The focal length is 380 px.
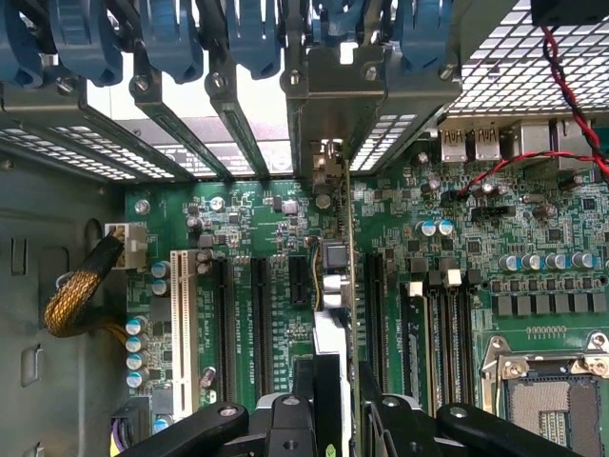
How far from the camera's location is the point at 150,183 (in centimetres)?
20.7

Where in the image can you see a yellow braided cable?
(81, 290)

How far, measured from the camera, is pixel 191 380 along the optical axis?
7.62 inches

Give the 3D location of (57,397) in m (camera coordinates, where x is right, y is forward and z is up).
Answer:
(-0.105, 0.158, -0.070)

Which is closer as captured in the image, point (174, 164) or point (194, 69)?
point (194, 69)

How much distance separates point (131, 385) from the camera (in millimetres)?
196

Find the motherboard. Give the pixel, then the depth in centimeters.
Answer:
[267,229], 20.8 centimeters

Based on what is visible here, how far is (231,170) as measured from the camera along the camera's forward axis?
19.7cm

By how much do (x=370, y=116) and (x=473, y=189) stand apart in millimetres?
114

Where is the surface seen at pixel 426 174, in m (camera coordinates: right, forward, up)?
(0.069, 0.209, 0.033)

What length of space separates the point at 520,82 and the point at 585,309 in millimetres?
136

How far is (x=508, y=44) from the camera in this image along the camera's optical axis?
0.114m

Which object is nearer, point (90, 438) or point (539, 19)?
point (539, 19)

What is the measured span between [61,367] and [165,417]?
63 mm

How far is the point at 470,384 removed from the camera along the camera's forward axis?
20.2 centimetres

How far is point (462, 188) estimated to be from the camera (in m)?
0.195

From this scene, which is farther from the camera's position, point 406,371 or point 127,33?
point 406,371

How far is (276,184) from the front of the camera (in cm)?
21.0

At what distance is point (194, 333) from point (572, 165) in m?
0.211

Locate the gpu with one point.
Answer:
[335,276]
